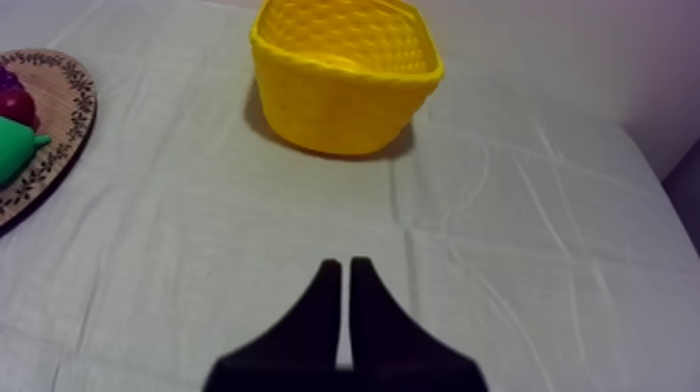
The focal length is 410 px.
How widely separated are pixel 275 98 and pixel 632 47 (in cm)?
66.7

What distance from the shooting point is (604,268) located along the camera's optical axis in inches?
15.96

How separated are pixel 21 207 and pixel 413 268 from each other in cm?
33.3

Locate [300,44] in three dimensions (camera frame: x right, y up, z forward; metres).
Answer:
(-0.079, 0.198, 0.493)

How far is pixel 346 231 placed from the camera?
33.9cm

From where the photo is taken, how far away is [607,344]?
331 millimetres

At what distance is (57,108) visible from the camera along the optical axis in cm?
32.0

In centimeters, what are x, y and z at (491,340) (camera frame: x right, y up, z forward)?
(10.6, -11.6, 30.4)

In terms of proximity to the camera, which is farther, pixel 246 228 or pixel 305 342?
pixel 246 228

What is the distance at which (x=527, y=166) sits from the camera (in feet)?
1.606

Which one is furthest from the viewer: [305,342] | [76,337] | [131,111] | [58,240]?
[131,111]

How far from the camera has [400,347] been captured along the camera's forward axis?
0.077 m

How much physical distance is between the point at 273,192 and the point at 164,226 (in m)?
0.100

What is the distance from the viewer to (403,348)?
0.076 m

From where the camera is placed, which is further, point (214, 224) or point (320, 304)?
point (214, 224)

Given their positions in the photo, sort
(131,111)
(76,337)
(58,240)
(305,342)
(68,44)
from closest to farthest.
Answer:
(305,342), (76,337), (58,240), (131,111), (68,44)

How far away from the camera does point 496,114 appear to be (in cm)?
55.3

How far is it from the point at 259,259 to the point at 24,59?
15.71 inches

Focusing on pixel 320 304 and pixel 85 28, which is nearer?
pixel 320 304

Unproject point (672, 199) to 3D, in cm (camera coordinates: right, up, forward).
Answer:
(78.0, -0.5, 79.7)

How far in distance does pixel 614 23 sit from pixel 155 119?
28.58 inches

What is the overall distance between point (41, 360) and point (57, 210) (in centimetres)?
12.7

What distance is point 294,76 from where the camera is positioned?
316mm
